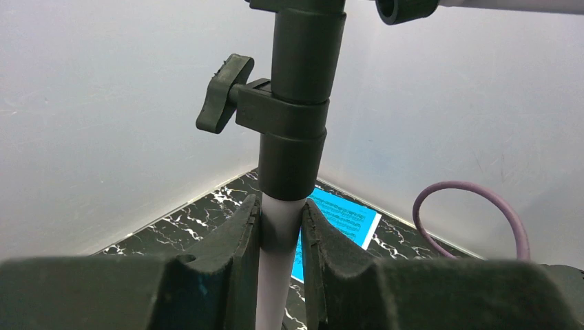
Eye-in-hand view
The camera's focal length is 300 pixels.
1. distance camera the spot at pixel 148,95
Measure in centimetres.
55.8 cm
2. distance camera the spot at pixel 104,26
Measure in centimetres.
46.1 cm
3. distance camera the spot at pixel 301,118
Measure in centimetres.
10.5 cm
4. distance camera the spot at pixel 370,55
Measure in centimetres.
70.4 cm
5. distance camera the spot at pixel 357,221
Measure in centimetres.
72.7 cm
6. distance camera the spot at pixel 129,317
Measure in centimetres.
3.1 cm
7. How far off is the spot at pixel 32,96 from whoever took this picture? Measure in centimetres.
42.1 cm
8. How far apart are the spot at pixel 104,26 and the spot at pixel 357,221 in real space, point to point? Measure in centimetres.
63.6 cm
